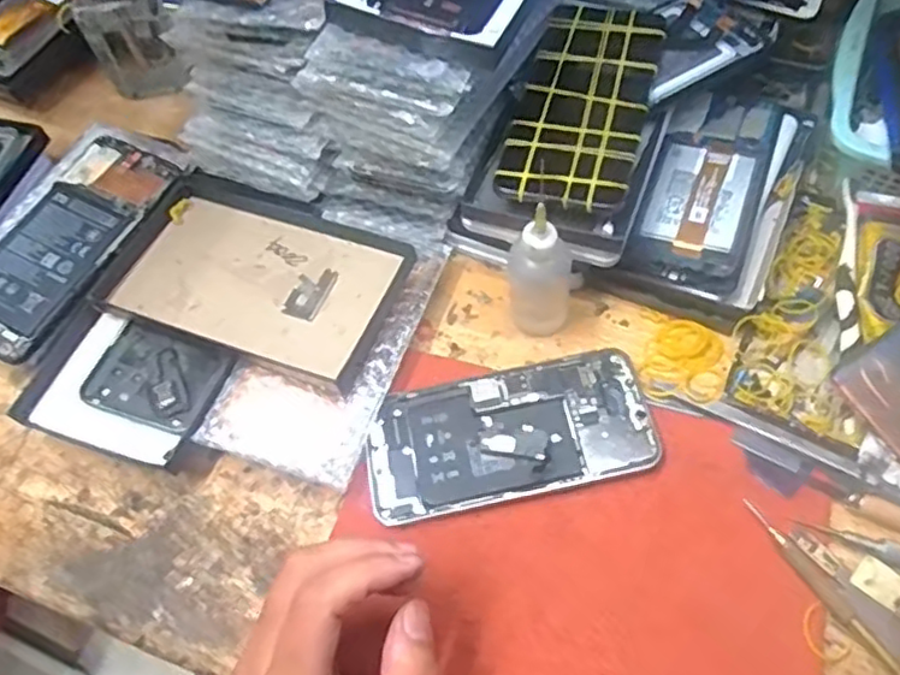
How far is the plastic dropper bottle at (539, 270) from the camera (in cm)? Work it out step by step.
Opposite edges: (539, 203), (539, 337)
True span parallel to the image plane ≈ 7.8 cm
Span in the image = 337 − 203 = 134 px
Focal length ≈ 740 px
Depth = focal length × true span / span in the image = 740 × 7.8 / 134 = 43.1 cm
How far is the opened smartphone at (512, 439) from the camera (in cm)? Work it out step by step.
Opposite edges: (366, 467), (648, 404)
True span parallel to the image plane ≈ 16.5 cm
Span in the image = √((648 − 366)² + (467 − 404)²) = 289 px
Depth = focal length × true span / span in the image = 740 × 16.5 / 289 = 42.2 cm
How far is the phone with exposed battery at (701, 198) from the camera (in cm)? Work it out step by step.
Opposite edges: (738, 98), (674, 288)
True span parallel to the image plane ≈ 13.2 cm
Span in the image = √((738 − 674)² + (288 − 98)²) = 200 px
Depth = focal length × true span / span in the image = 740 × 13.2 / 200 = 48.8 cm
